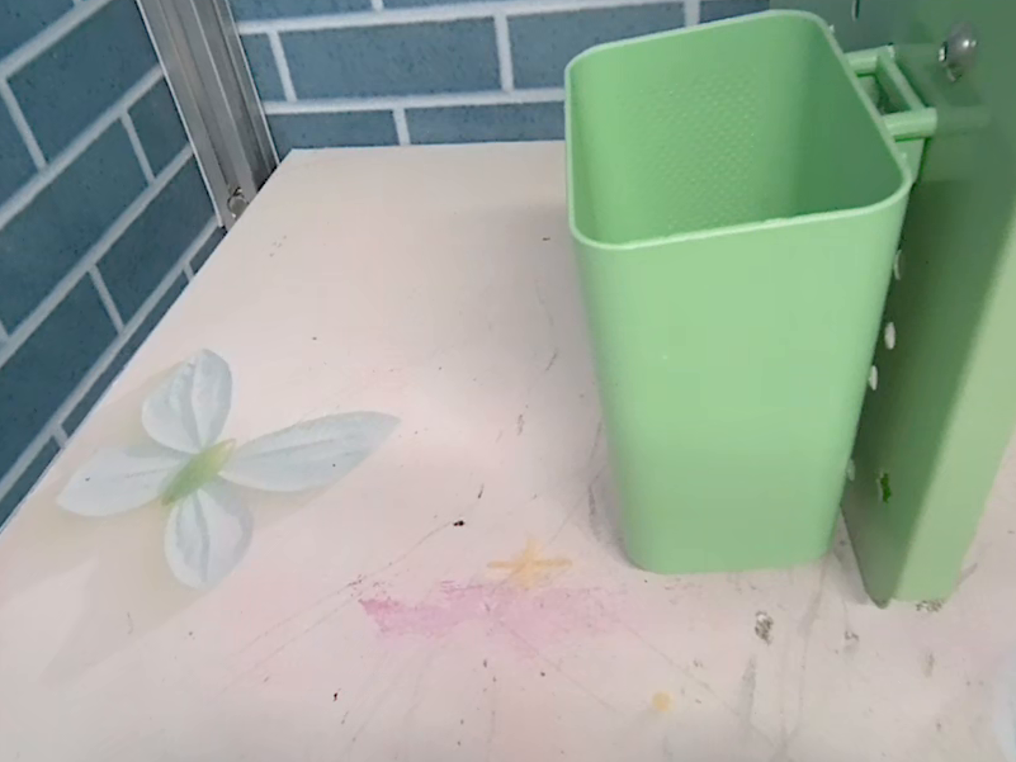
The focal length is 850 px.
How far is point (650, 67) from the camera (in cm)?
21.7
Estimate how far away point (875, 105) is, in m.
0.188
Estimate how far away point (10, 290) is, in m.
0.377
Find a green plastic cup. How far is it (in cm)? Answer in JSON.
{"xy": [726, 294], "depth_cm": 16.4}
